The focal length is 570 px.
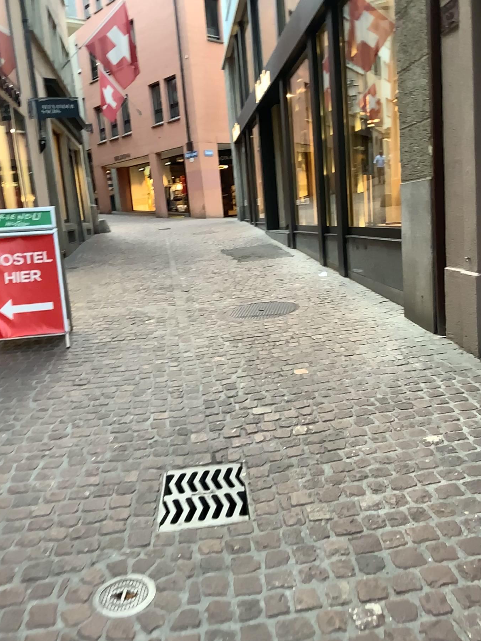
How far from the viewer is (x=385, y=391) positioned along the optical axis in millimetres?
3259

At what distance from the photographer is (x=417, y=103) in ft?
13.6

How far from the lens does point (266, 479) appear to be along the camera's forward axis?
2.51 metres

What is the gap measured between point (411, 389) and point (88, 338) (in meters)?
2.89

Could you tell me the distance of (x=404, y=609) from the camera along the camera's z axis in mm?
1673

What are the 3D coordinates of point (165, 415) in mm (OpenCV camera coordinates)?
(-434, 551, 3281)

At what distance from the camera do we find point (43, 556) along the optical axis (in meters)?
2.08

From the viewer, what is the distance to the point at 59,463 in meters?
2.80

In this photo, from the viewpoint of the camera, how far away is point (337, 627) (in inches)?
64.3

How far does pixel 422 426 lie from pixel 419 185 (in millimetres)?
2212

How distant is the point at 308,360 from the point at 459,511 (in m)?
1.93

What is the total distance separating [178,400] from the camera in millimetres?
3497

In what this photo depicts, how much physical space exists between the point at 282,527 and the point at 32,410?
78.1 inches

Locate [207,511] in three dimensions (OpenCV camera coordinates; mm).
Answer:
(-133, 779, 2319)

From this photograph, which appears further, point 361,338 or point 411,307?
point 411,307

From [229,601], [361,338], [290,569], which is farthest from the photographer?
[361,338]

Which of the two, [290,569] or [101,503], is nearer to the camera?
[290,569]

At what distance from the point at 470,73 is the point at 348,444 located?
2.30 meters

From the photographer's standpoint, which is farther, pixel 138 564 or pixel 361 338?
pixel 361 338

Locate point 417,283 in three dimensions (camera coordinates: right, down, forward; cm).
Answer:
(138, -29, 440)

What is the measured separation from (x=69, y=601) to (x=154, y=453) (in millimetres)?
1054

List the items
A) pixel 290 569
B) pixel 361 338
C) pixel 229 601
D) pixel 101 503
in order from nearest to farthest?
pixel 229 601 → pixel 290 569 → pixel 101 503 → pixel 361 338

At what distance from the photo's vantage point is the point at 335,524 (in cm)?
211
